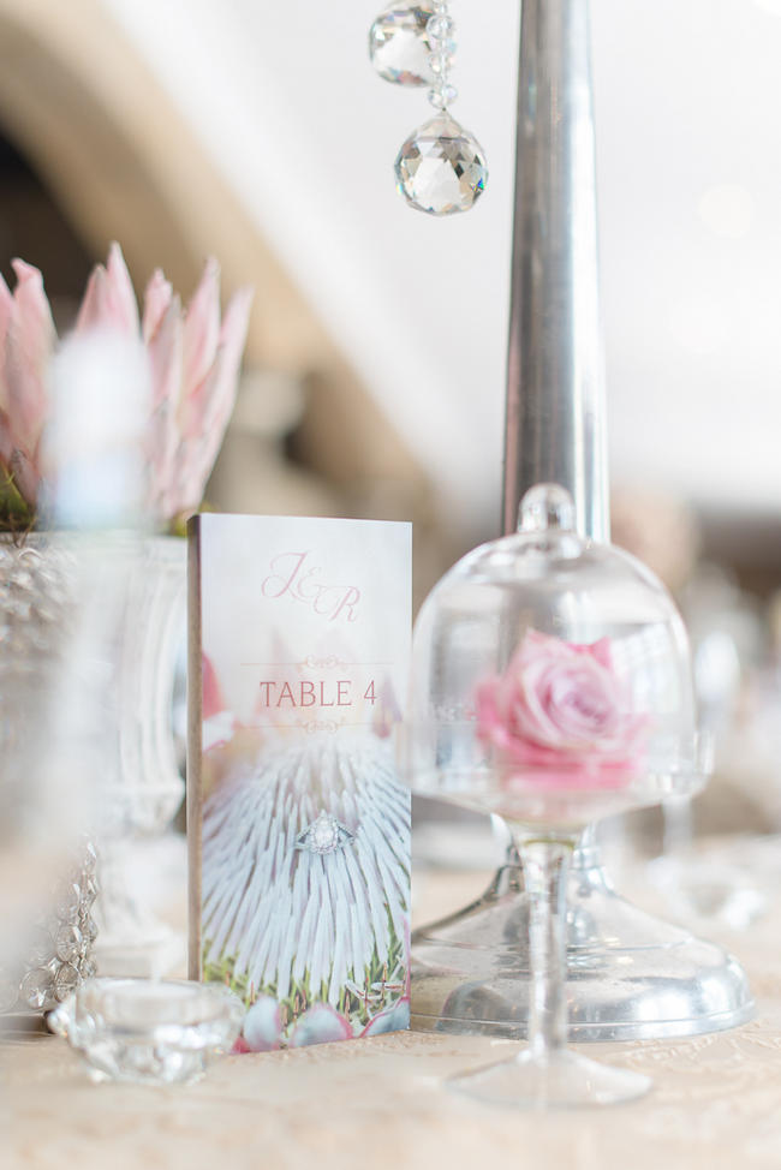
how far away is the pedestal base at (601, 968) from the crystal pendant at (441, 167)
Give it in centimeters. Leave out the unit. Answer: 35.1
distance camera the small glass dish at (148, 1028)
Give it in centimeters. Leave out the unit. Answer: 64.2
The glass cloche dome at (552, 679) and the table number card at (299, 774): distance? Give it in centimeters. Leave out the unit. Answer: 13.5
Can you tell how far the crystal pendant at (441, 167) is from the camera? Give it in centimeters. Leave out the unit. Answer: 78.8
What's the depth to the glass cloche dome at (552, 679)? Give it in centimeters. Leave out the unit. Answer: 62.5
Tell me how far into the scene the table number card at (299, 774) sits, measured from the camera. Give it in centimeters. Leave out the unit. Answer: 71.4
